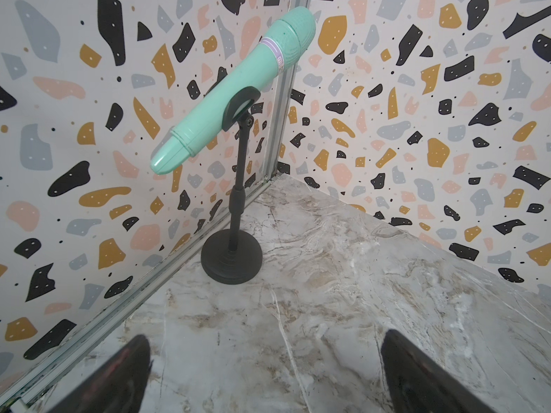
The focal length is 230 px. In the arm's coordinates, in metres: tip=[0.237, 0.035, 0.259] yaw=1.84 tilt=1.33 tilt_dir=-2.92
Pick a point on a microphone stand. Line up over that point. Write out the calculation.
Microphone stand: at (232, 258)
Spot straight below the gripper: below the image
Offset right in the image ≈ -0.018 m
Offset up in the image ≈ 0.227 m
Image right, in the arm's axes = (cos(yaw), sin(yaw)) = (cos(1.84), sin(1.84)) = (-0.266, 0.964)
Image up, in the arm's axes = (-sin(yaw), cos(yaw)) = (-0.964, -0.266)
Move = offset right * image right + offset up * image up = -0.018 * (-0.266, 0.964) + 0.227 * (-0.964, -0.266) = (-0.214, -0.078) m
Target = tip + move = (0.237, 0.035) + (-0.214, -0.078) = (0.023, -0.043) m
Distance to move = sqrt((-0.214)^2 + (-0.078)^2) = 0.228 m
Lined up before the move (within 0.02 m)? 0.228 >= 0.02, so no
